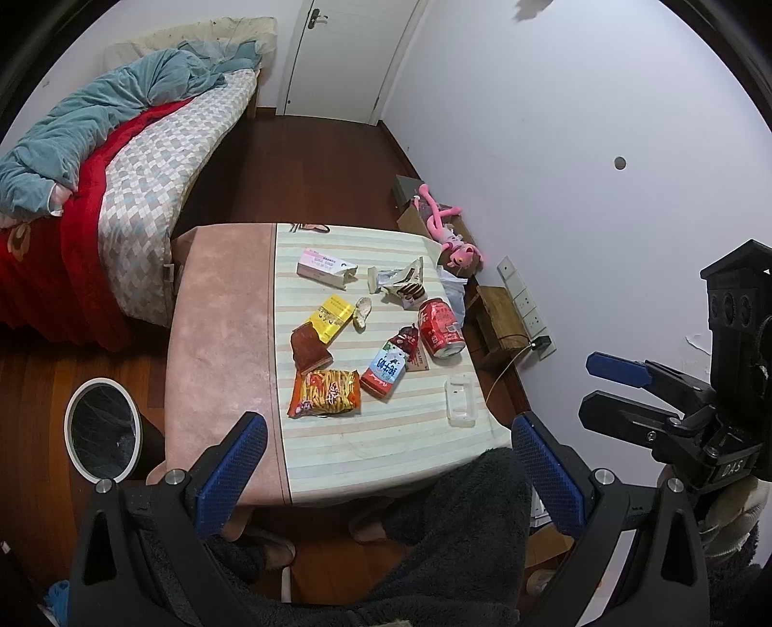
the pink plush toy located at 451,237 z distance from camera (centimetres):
121.4
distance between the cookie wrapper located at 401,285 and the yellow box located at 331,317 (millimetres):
154
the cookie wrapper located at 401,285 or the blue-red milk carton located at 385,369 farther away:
cookie wrapper
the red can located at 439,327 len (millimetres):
118
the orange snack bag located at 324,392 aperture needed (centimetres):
7.3
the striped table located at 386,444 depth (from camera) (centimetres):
45.1
